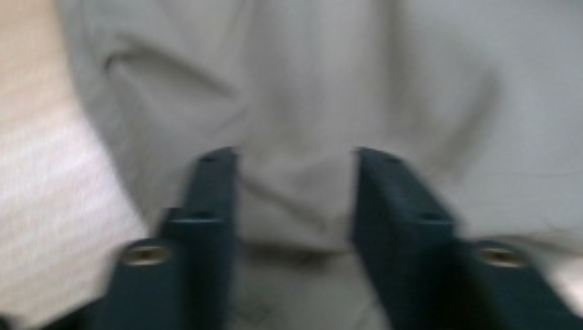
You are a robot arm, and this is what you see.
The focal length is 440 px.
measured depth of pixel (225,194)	8.4 centimeters
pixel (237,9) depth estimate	18.1 centimeters
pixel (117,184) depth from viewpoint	14.8 centimeters
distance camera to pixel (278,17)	18.2 centimeters
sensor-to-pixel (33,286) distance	13.5 centimeters
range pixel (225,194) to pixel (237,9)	12.0 centimeters
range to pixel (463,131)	18.8 centimeters
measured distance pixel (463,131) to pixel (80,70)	15.4 centimeters
